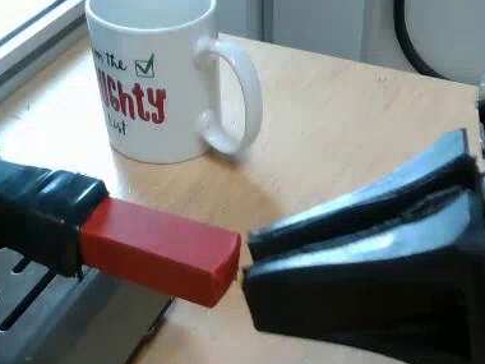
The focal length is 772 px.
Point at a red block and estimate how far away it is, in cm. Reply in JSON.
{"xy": [158, 249], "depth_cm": 23.1}
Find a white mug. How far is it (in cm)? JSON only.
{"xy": [152, 64], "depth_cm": 47.0}
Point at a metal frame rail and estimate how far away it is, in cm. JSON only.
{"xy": [30, 31], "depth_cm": 59.4}
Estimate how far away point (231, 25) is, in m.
1.36
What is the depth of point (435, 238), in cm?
19.6
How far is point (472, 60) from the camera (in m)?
1.41
